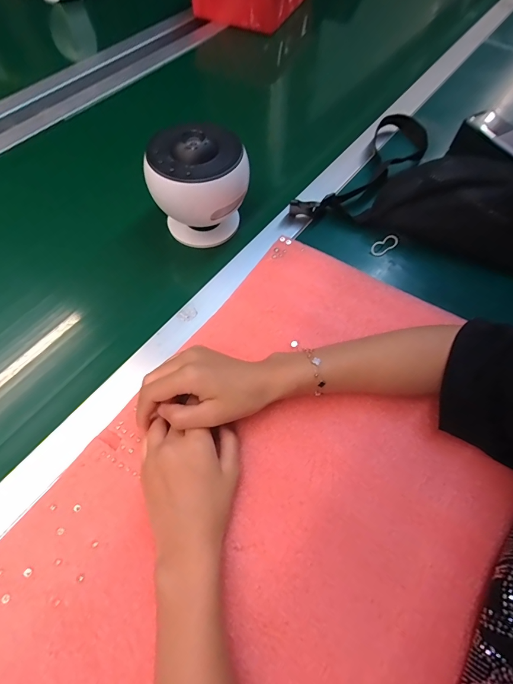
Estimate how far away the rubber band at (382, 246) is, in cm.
45.8
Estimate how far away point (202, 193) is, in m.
0.38
